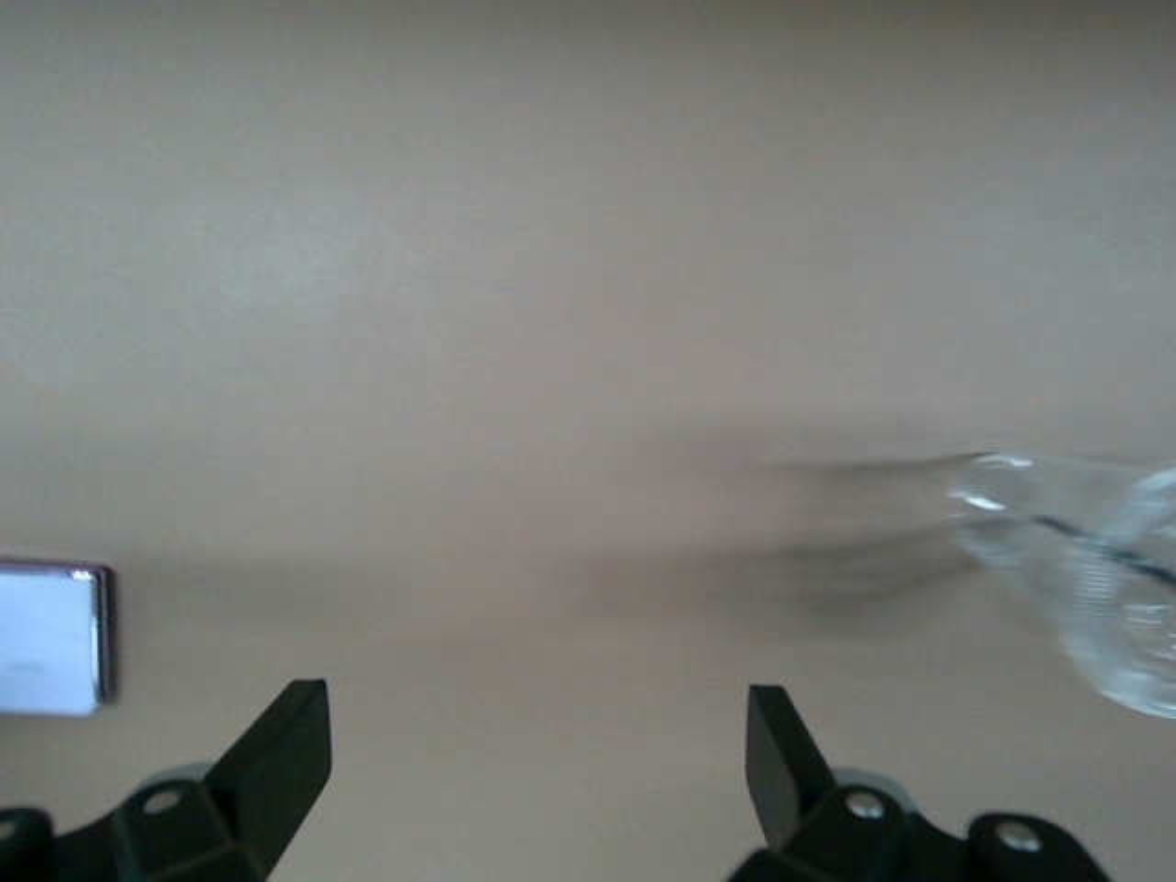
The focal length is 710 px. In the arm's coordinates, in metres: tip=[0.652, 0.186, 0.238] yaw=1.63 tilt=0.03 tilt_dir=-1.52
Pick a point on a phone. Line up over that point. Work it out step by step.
Phone: pixel (56, 605)
Spot straight below the gripper: (583, 500)
Error right in the image ≈ -0.299 m
Error up in the image ≈ -0.056 m
Image right, in the arm's axes = (cos(yaw), sin(yaw)) = (cos(1.63), sin(1.63)) = (-0.059, 0.998)
Image up, in the arm's axes = (-sin(yaw), cos(yaw)) = (-0.998, -0.059)
Move = error right * image right + error up * image up = -0.299 * (-0.059, 0.998) + (-0.056) * (-0.998, -0.059) = (0.074, -0.295) m
Target = tip + move = (0.652, 0.186) + (0.074, -0.295) = (0.726, -0.109) m
Distance to move = sqrt(0.074^2 + (-0.295)^2) = 0.304 m
Lined up already (within 0.02 m)? 0.304 >= 0.02, so no
